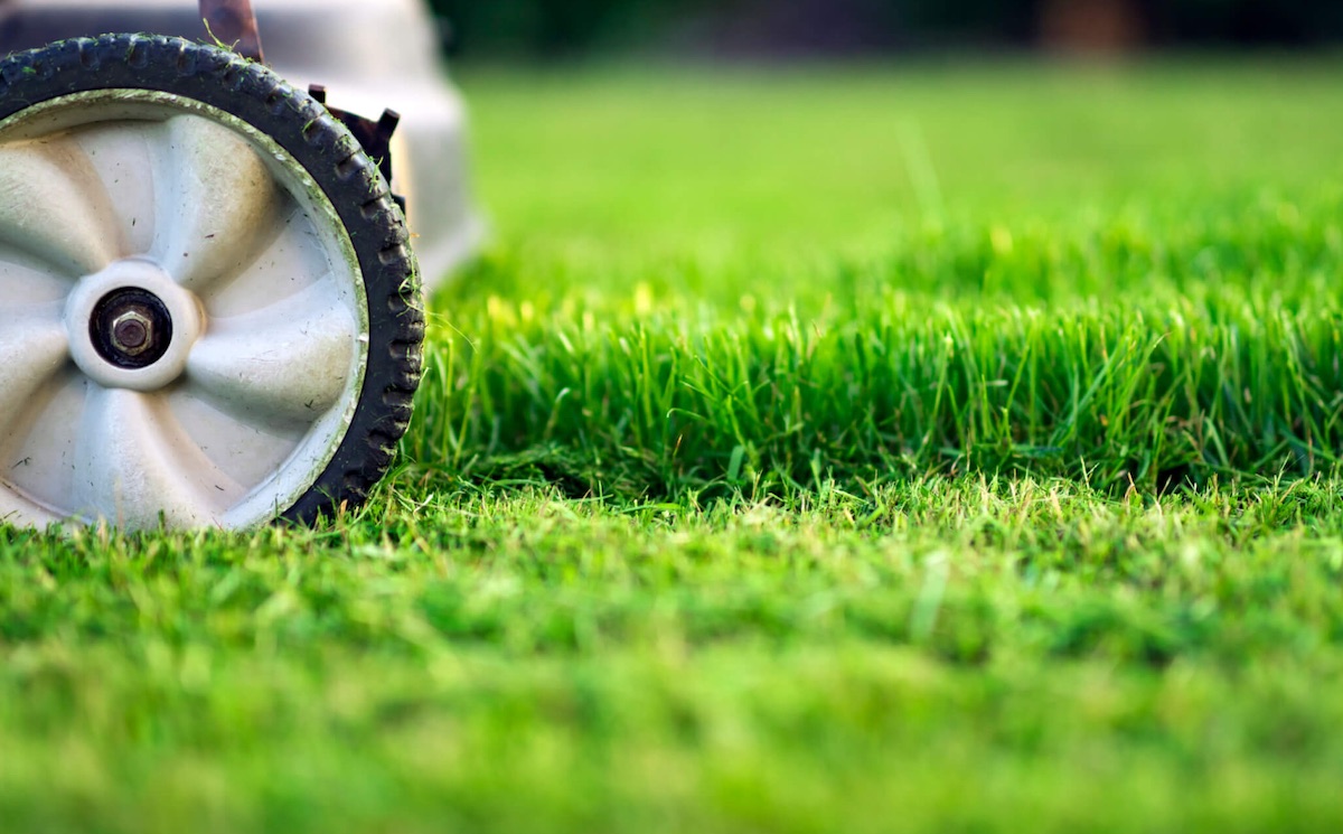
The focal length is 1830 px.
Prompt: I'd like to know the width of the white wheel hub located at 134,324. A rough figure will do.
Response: The white wheel hub located at 134,324 measures 0.05 meters across.

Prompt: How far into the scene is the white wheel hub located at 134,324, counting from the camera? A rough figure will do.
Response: The picture puts the white wheel hub located at 134,324 at a depth of 0.66 meters.

